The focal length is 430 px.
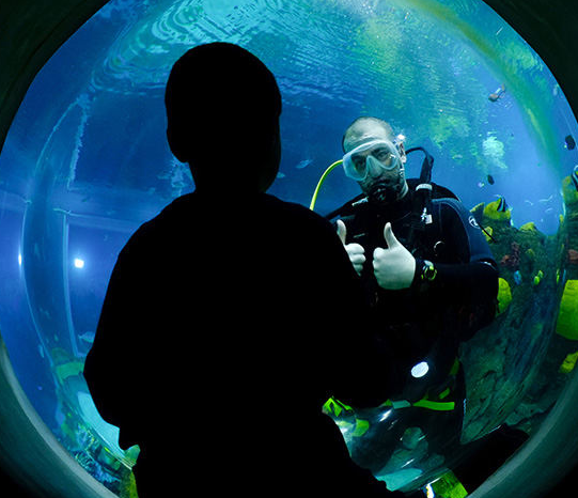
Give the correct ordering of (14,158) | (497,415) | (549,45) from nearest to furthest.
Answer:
(549,45), (14,158), (497,415)

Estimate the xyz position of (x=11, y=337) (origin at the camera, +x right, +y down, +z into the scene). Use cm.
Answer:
(-172, 55, 263)

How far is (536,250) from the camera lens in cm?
368

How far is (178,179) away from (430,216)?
244 cm

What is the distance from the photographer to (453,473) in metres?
2.92

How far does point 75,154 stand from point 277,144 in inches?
111

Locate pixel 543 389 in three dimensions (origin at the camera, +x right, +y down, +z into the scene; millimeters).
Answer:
(1905, 1054, 3227)

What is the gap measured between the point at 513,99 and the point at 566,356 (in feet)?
6.96

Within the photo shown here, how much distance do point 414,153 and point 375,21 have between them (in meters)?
2.40

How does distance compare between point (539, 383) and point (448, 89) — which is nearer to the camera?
point (539, 383)

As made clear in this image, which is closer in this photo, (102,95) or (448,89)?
(102,95)

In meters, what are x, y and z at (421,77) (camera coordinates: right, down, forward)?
(1.36, -1.76, 4.52)

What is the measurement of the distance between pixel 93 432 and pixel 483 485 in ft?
8.52

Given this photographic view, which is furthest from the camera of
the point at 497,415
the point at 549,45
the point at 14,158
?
the point at 497,415

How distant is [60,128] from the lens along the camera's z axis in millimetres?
2985

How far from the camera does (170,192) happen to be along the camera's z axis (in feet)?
13.9

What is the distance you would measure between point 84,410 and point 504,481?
8.94 ft

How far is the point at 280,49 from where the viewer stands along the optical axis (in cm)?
407

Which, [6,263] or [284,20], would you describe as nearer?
[6,263]

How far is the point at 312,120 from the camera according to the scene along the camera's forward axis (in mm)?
4887

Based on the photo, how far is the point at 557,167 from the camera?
355 centimetres

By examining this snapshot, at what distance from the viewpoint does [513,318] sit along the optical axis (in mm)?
3558

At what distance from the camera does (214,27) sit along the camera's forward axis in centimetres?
338
